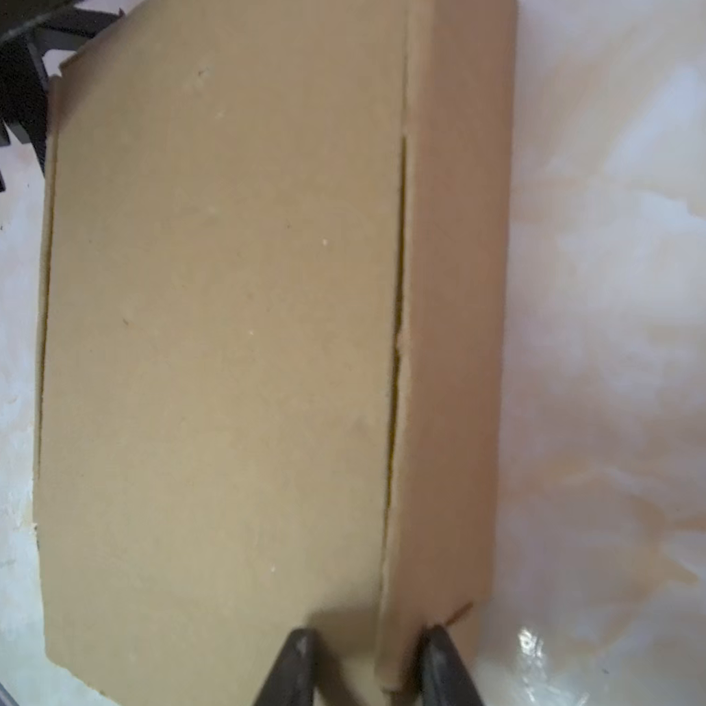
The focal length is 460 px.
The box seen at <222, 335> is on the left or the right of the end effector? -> Left.
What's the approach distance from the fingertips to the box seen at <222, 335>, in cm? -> ~4.6 centimetres.
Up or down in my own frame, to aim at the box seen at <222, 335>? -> Up.
